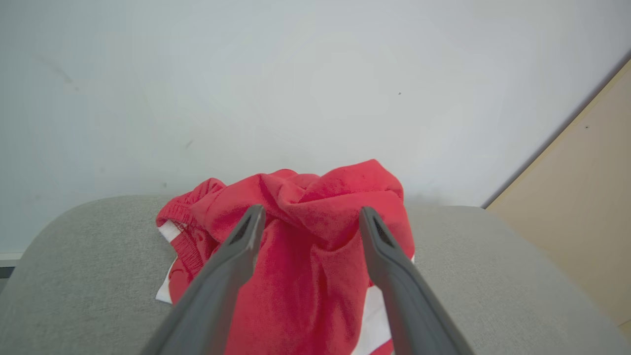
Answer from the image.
camera range gap the surface at (285,154) over the surface at (123,332): 26.8 cm
the surface at (309,48) / the surface at (117,174) distance: 36.5 cm
depth to the surface at (100,56): 28.1 cm
range to the surface at (117,174): 38.2 cm
the surface at (151,311) → the surface at (407,103) length: 50.8 cm
